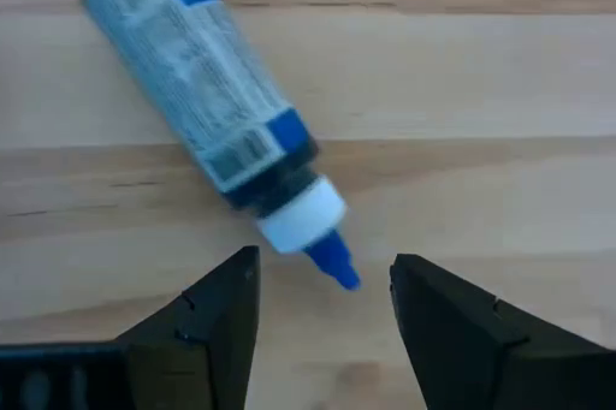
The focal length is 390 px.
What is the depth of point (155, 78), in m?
0.112
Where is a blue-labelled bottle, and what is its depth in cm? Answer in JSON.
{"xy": [208, 97], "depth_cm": 10.9}
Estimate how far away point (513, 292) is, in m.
0.161
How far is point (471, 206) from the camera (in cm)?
15.3
